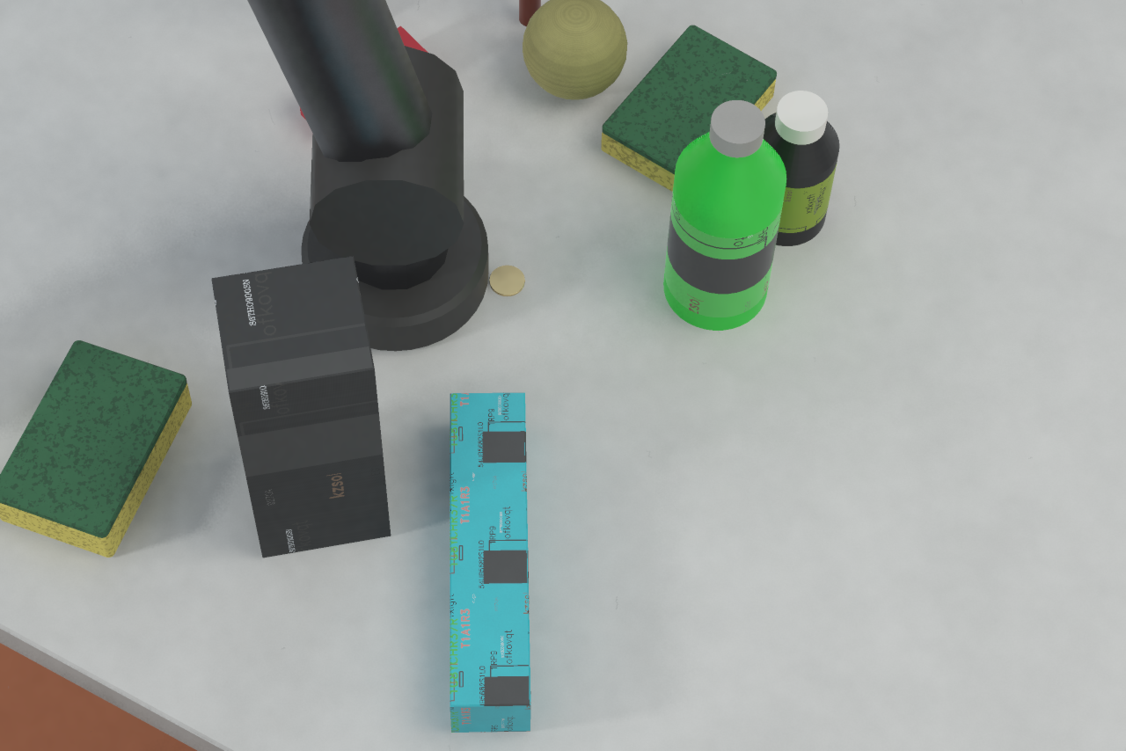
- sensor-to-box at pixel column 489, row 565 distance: 1.30 metres.
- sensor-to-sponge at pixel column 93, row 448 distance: 1.34 metres.
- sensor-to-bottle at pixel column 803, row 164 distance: 1.39 metres.
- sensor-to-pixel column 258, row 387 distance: 1.18 metres.
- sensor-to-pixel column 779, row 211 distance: 1.35 metres.
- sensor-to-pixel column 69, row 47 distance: 1.53 metres.
